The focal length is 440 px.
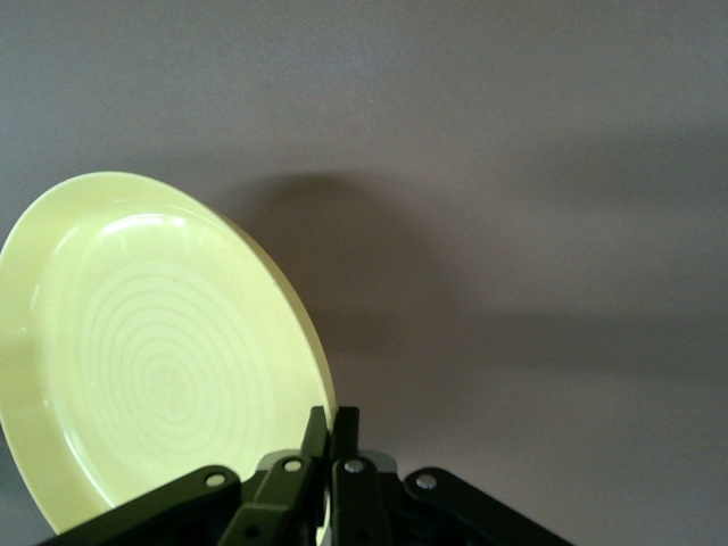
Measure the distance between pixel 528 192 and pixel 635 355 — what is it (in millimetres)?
103

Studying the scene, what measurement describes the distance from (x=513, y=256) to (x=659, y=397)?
109mm

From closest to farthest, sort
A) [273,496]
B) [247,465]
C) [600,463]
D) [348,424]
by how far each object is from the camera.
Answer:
[273,496] → [348,424] → [247,465] → [600,463]

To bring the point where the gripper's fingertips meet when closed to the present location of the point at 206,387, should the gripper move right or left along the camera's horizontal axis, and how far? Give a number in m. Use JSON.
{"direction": "left", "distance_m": 0.058}

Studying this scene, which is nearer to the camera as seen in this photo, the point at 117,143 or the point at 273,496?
the point at 273,496

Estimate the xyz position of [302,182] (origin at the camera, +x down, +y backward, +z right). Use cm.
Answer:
(-5.0, -23.9, -3.5)

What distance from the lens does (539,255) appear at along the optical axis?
0.221 m

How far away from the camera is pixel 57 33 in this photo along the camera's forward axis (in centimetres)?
24.7

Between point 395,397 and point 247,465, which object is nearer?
point 247,465

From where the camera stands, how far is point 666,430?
0.774ft

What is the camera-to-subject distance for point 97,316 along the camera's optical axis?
20.2cm

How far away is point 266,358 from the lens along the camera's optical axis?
0.174m

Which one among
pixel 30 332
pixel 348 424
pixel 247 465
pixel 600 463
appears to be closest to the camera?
pixel 348 424

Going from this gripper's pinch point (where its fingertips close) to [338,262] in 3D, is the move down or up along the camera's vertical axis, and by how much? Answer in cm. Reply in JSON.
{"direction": "up", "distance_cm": 6.7}

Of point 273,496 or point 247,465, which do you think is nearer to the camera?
point 273,496

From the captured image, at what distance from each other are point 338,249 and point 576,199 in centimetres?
12.4

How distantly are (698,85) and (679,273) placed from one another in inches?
3.28

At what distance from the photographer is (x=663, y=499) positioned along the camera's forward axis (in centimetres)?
25.0

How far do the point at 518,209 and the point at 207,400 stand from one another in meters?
0.170

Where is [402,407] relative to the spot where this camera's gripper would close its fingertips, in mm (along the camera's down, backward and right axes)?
(23, -108, 33)

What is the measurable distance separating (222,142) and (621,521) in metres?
0.321

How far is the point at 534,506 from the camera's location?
273mm

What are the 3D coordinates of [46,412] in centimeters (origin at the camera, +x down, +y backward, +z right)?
(6.8, -21.6, -15.9)

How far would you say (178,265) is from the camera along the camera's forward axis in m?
0.179

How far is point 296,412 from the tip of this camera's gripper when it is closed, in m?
0.020

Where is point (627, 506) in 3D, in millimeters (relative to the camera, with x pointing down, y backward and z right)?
(137, -257, 153)

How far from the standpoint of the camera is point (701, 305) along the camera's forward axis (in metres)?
0.211
